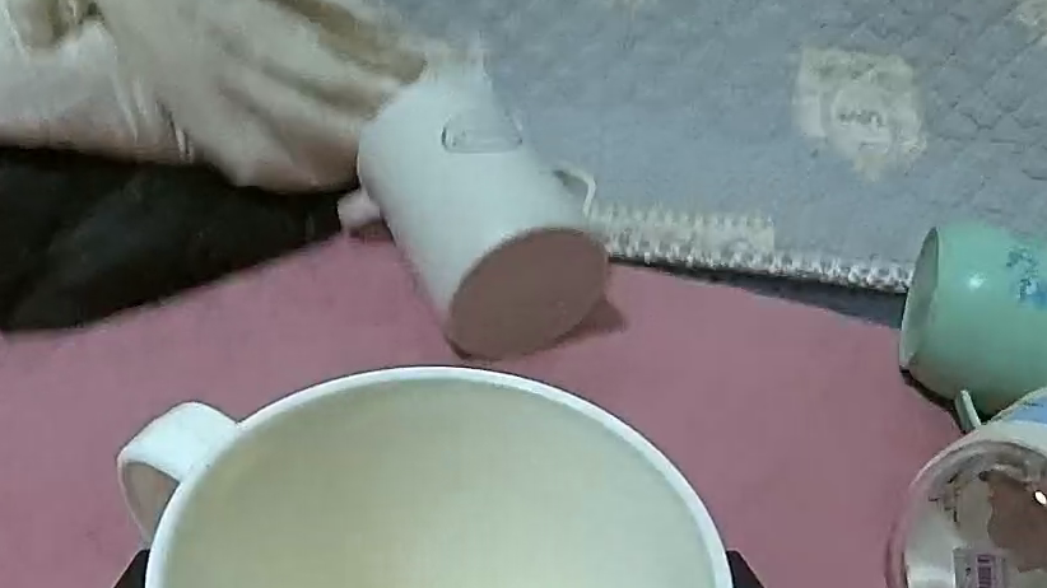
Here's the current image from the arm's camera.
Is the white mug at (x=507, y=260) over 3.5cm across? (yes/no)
yes
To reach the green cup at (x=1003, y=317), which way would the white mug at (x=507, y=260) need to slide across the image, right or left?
right
